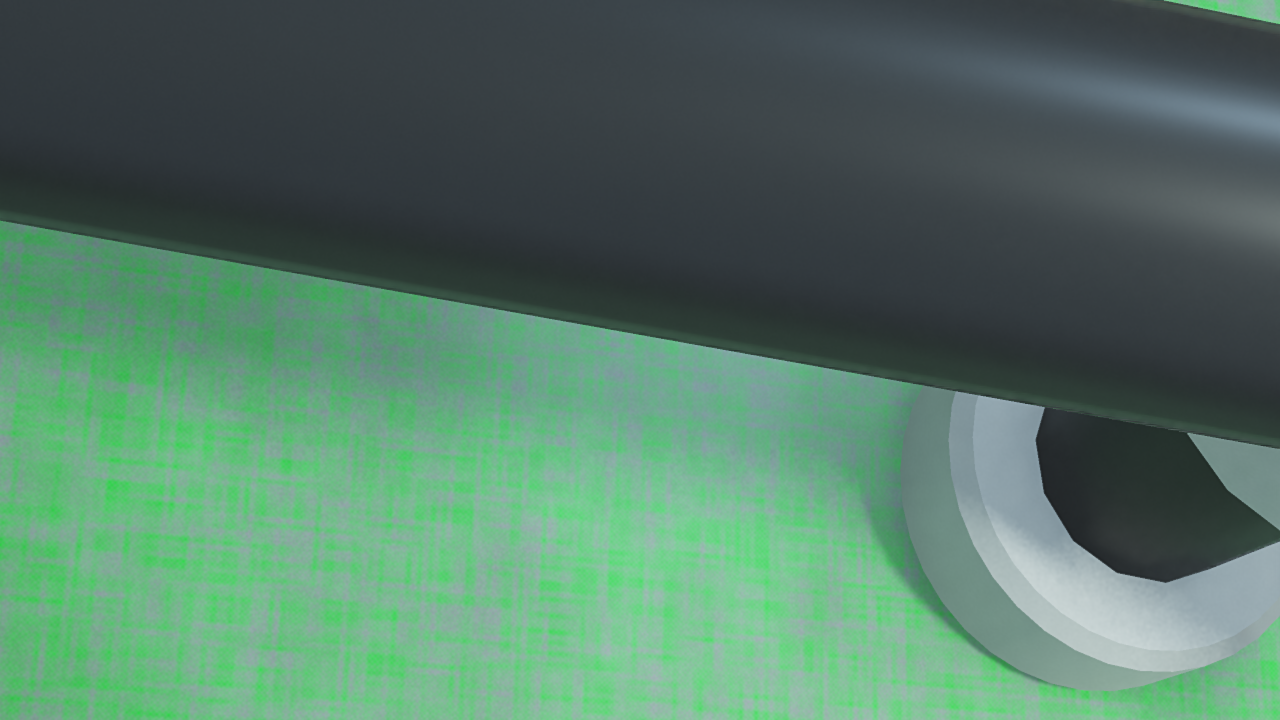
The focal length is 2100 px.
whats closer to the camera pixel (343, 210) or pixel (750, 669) Pixel (343, 210).
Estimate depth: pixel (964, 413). Approximately 47 cm.
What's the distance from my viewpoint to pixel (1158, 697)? Approximately 50 cm.
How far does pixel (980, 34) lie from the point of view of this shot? Approximately 25 cm.
